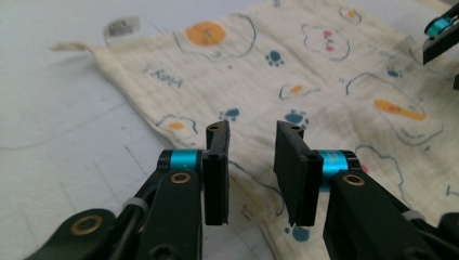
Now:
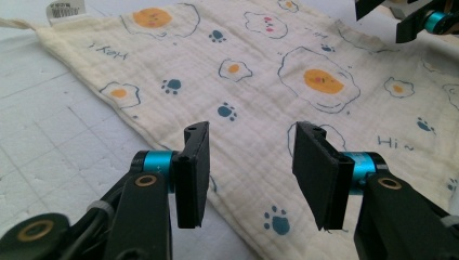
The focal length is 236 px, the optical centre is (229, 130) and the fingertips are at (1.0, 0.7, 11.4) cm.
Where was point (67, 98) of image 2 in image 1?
[125, 135]
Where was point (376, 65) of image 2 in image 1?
[454, 95]
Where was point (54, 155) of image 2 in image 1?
[113, 205]
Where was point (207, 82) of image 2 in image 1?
[265, 115]
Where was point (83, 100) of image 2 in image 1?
[140, 138]
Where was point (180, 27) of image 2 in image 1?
[235, 45]
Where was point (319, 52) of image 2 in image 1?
[386, 79]
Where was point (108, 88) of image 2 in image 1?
[165, 122]
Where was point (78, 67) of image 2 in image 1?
[135, 97]
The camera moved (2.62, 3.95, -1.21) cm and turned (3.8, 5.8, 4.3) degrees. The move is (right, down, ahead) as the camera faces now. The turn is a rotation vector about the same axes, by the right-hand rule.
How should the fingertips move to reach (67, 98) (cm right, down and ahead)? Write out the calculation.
In image 1: (125, 135)
Lens distortion: small
Without the rotation = (125, 135) rotated by (-3.8, -5.8, -4.3) degrees = (96, 161)
Shift in y = 161 − 98 = 63 px
Pixels from centre = 161 − 130 = 31 px
Depth = (focal length × move down − pixels from centre × move ahead) ÷ shift = (236 × 3.95 − 31 × (-1.21)) ÷ 63 = (932.2 − (-37.51)) ÷ 63 = 969.71 ÷ 63 = 15.4 cm
Right of the camera = (x − centre x) × depth ÷ focal length = (67 − 229) × 15.4 ÷ 236 = -10.6 cm
Down from the camera = (y − centre y) × depth ÷ focal length = (98 − 130) × 15.4 ÷ 236 = -2.1 cm
From the fingertips = (right, down, depth) − fingertips = (-10.6, -2.1, 15.4) − (1.0, 0.7, 11.4) = (-11.6, -2.8, 4.0) cm
If I closed now, would that point be between the fingertips? no
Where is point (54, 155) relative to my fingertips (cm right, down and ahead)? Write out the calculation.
In image 1: (113, 205)
Lens distortion: small
Without the rotation = (113, 205) rotated by (-3.8, -5.8, -4.3) degrees = (85, 238)
Shift in y = 238 − 155 = 83 px
Pixels from centre = 238 − 130 = 108 px
Depth = (focal length × move down − pixels from centre × move ahead) ÷ shift = (236 × 3.95 − 108 × (-1.21)) ÷ 83 = (932.2 − (-130.68)) ÷ 83 = 1062.88 ÷ 83 = 12.8 cm
Right of the camera = (x − centre x) × depth ÷ focal length = (54 − 229) × 12.8 ÷ 236 = -9.5 cm
Down from the camera = (y − centre y) × depth ÷ focal length = (155 − 130) × 12.8 ÷ 236 = 1.4 cm
From the fingertips = (right, down, depth) − fingertips = (-9.5, 1.4, 12.8) − (1.0, 0.7, 11.4) = (-10.5, 0.7, 1.4) cm
If I closed now, would that point be between the fingertips? no
